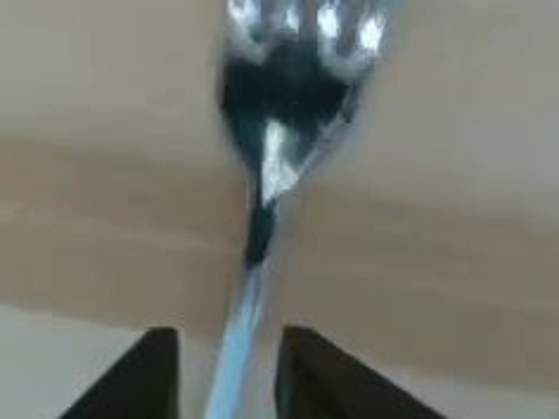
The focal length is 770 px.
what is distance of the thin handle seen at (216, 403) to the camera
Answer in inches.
Roughly 6.2 inches.
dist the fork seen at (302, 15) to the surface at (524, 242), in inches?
Roughly 2.3 inches.
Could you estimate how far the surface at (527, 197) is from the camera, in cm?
Roughly 14.7 centimeters.
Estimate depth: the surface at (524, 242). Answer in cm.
Roughly 15.0 centimeters.
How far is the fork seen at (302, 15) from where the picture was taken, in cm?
Roughly 13.1 centimeters.
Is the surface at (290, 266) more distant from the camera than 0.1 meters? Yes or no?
Yes.
